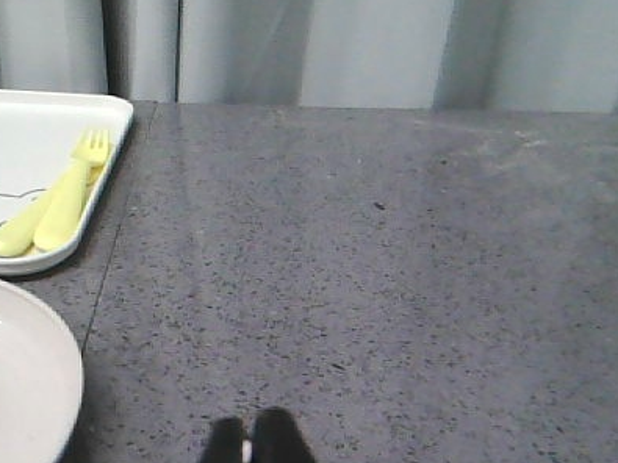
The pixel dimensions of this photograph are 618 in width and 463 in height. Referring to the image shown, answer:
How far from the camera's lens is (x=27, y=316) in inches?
13.72

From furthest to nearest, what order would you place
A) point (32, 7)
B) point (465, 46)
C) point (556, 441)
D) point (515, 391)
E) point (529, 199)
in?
point (465, 46)
point (32, 7)
point (529, 199)
point (515, 391)
point (556, 441)

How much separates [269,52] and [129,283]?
0.33 meters

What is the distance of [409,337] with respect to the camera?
0.40 meters

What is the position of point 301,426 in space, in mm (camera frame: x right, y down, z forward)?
(-3, 85, 334)

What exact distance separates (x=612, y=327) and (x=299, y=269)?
16.8cm

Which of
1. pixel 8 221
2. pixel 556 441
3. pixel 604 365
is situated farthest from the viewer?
pixel 8 221

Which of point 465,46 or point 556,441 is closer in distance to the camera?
point 556,441

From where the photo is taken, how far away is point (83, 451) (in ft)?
1.02

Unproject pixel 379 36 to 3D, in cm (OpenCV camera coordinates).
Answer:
(5.9, -16.5, 67.2)

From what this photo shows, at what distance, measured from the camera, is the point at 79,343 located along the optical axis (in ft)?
1.22

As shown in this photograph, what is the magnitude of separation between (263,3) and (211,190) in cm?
21.2

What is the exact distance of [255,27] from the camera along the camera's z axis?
0.67 m

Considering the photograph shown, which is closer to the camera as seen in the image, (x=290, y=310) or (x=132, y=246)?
(x=290, y=310)

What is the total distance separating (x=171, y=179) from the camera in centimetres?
53.8

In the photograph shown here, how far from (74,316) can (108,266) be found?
50 millimetres

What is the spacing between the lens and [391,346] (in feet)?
1.28

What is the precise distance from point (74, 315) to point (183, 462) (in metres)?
0.12

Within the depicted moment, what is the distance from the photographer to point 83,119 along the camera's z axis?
24.14 inches

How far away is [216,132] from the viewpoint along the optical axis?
0.62m

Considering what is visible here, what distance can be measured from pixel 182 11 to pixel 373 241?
28.9 centimetres

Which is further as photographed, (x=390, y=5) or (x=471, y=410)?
(x=390, y=5)

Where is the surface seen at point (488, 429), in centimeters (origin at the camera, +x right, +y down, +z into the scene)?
(7.8, 8.7, 34.3)
